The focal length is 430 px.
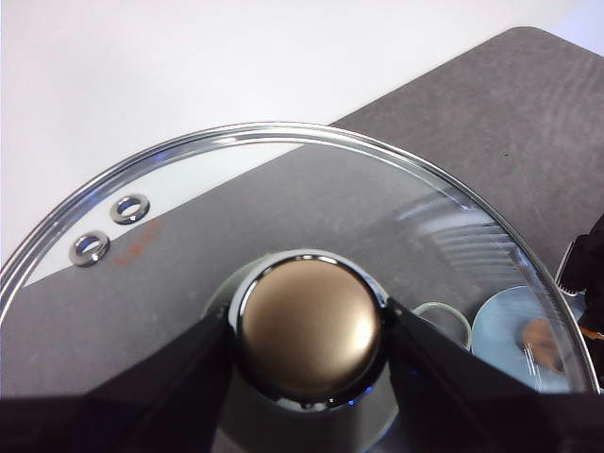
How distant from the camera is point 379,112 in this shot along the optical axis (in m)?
0.906

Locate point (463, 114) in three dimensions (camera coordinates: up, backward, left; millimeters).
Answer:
(227, -867, -312)

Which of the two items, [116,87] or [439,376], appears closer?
[439,376]

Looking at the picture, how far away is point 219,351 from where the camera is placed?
0.357 feet

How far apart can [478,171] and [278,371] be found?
2.451ft

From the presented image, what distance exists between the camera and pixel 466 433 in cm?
7.7

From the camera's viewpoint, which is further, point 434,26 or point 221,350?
point 434,26

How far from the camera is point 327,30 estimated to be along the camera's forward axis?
0.756 meters

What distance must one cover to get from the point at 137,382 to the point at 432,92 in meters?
0.949

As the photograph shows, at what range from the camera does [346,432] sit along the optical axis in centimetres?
12.1

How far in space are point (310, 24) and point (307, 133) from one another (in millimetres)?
613

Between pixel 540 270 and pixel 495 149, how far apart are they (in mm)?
692

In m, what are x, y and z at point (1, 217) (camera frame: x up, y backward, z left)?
(0.014, -0.656, 0.469)

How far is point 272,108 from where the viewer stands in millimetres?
795

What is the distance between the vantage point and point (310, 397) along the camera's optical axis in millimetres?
104

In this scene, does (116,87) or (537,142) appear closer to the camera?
(116,87)

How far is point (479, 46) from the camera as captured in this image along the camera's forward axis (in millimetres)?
1003
